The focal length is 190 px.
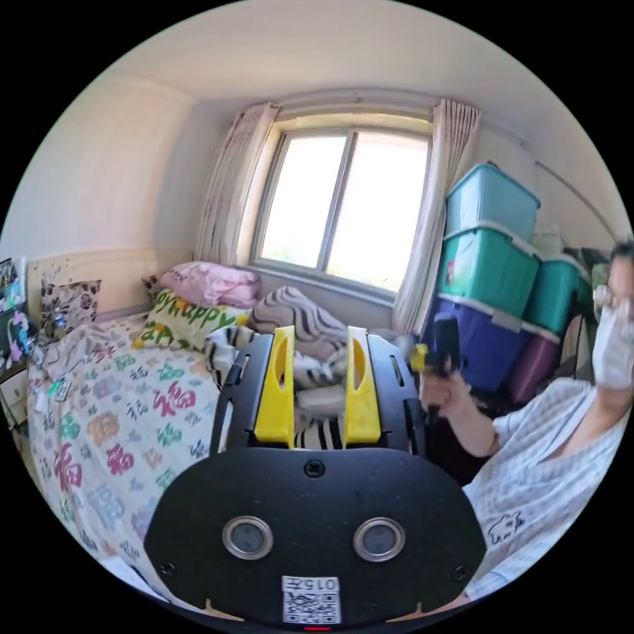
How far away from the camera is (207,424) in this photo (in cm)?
93.7
